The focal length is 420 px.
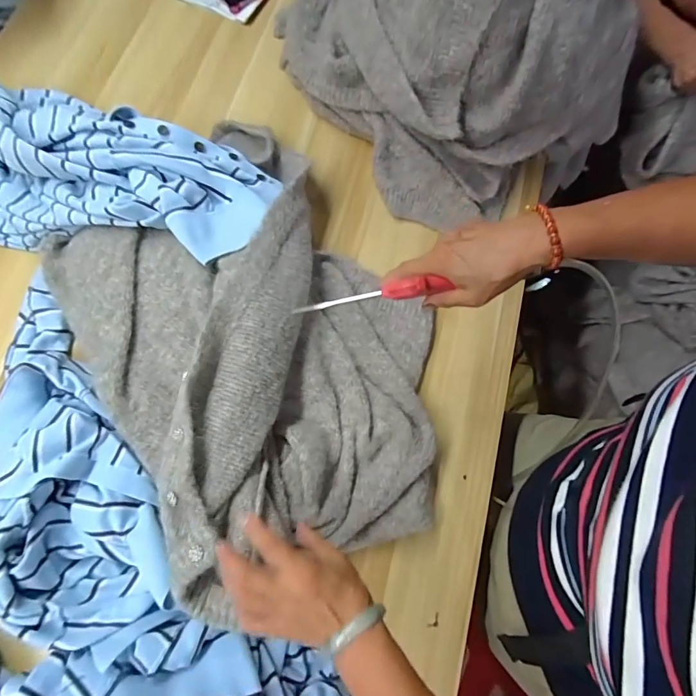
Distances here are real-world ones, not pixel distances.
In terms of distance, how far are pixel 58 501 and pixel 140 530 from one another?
0.108m

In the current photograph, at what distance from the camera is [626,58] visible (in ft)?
2.034

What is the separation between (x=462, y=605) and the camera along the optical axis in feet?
1.696

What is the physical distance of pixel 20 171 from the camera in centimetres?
56.9

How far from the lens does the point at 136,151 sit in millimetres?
533

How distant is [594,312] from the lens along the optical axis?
1038 millimetres

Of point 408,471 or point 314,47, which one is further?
point 314,47

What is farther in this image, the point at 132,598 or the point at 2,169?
the point at 2,169

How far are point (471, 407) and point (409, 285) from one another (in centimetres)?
26.6

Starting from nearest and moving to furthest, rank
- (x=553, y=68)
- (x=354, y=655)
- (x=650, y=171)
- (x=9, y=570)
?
(x=354, y=655), (x=9, y=570), (x=553, y=68), (x=650, y=171)

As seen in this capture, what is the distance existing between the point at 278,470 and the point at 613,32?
2.451 feet

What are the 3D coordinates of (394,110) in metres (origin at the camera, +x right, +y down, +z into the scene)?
(0.066, -0.335, 0.588)

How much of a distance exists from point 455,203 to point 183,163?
0.398 m

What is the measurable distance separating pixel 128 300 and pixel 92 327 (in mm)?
59

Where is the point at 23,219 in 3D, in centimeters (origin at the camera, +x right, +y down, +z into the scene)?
(-45.6, -18.0, 58.5)

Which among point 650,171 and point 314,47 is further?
point 650,171

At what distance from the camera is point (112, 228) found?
0.541 metres

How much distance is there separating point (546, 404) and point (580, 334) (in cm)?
24.1

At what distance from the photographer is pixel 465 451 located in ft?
1.881

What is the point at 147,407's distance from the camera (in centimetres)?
51.0

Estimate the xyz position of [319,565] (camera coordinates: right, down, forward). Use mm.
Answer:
(-26, 202, 385)

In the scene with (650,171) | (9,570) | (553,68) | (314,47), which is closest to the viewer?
(9,570)

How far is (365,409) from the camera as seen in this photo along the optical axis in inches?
20.82
